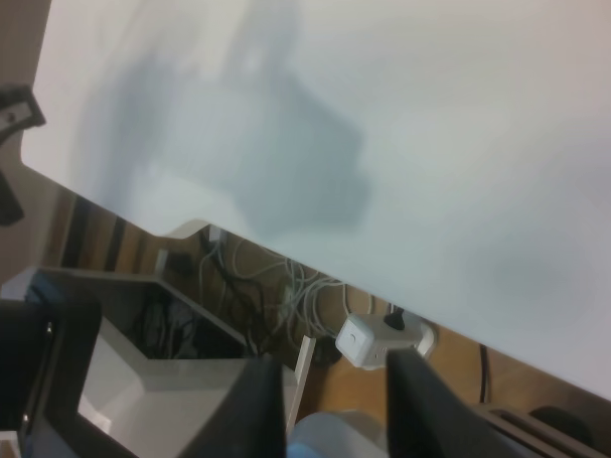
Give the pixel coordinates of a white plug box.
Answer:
(373, 338)

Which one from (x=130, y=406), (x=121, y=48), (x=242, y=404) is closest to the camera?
(x=242, y=404)

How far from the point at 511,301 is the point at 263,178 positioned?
162mm

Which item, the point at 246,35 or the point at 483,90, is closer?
the point at 483,90

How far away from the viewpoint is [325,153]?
11.88 inches

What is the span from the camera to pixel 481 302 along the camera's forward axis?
22.7 centimetres

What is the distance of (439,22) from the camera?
266 mm

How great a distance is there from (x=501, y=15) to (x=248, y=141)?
0.525 feet

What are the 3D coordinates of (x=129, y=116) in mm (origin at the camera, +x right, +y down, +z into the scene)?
(-139, -89, 482)

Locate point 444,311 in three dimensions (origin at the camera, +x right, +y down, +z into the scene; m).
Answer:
(0.055, 0.032, 0.239)

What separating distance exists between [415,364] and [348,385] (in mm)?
969

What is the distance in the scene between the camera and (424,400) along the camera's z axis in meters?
0.094

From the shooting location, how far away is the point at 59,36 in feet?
2.078

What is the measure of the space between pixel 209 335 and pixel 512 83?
1.118 metres

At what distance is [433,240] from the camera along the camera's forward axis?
0.247 metres

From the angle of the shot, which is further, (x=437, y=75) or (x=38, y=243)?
(x=38, y=243)

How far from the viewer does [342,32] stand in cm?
30.9

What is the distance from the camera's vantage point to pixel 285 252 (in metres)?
0.309
